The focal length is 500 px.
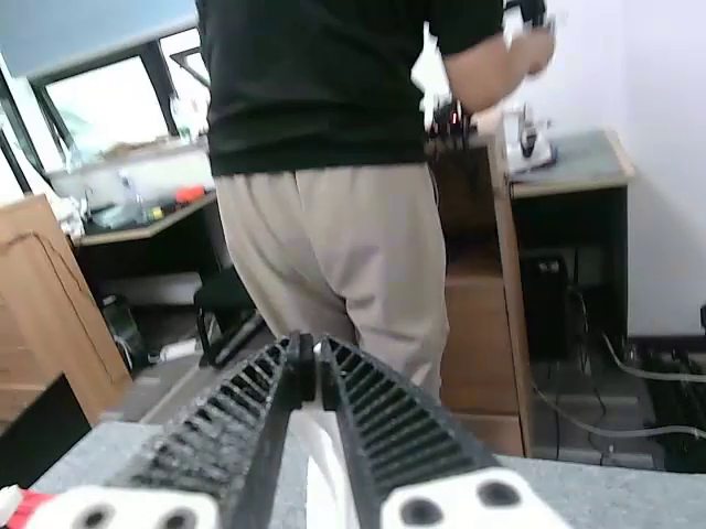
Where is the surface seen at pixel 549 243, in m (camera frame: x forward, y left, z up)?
(1.535, -0.620, 0.044)

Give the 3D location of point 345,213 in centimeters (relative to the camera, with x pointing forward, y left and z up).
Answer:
(65.9, 0.1, 5.8)

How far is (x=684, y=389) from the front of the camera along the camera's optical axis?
4.430ft

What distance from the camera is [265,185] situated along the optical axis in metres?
0.682

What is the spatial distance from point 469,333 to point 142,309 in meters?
2.023

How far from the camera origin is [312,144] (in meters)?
0.639

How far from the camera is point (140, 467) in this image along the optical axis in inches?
3.30

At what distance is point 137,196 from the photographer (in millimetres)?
2553

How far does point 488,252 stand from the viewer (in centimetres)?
121.2

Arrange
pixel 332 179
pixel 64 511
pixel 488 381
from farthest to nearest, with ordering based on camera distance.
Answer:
pixel 488 381, pixel 332 179, pixel 64 511

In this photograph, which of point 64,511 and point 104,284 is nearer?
point 64,511

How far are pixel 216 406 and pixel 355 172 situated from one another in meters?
0.561

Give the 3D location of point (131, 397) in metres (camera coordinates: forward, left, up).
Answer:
(2.086, 0.891, -0.580)

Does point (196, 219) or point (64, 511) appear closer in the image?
point (64, 511)

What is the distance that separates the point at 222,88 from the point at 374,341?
0.418 meters

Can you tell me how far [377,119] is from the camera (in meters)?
0.640

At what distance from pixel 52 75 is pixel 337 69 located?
8.409ft

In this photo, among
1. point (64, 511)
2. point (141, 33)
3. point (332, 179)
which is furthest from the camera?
point (141, 33)

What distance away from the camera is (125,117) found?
8.482 feet

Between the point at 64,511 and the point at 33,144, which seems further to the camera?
the point at 33,144

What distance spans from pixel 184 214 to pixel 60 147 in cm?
120.0

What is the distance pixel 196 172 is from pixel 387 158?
191.5 centimetres

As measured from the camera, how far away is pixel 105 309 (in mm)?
2219
